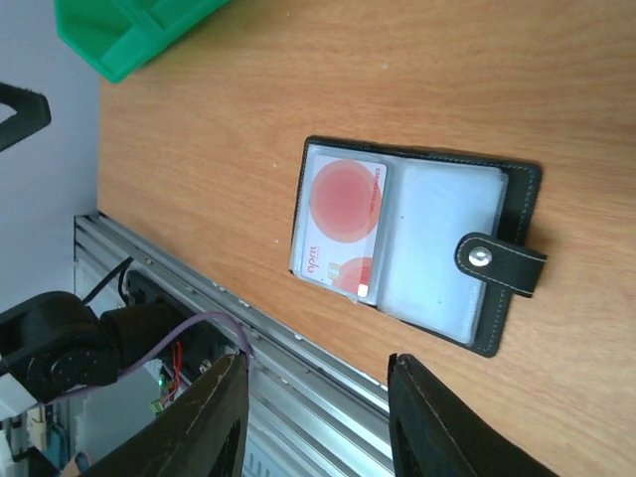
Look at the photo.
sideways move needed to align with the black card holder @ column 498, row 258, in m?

0.083 metres to the right

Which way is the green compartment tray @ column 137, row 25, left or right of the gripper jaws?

Left

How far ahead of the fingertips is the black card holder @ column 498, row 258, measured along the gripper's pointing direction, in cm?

~8.7 centimetres

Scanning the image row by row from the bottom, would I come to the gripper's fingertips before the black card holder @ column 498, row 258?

Yes

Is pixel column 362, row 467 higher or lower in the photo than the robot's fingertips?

Lower

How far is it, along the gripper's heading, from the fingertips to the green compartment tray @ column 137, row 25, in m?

~0.312 metres

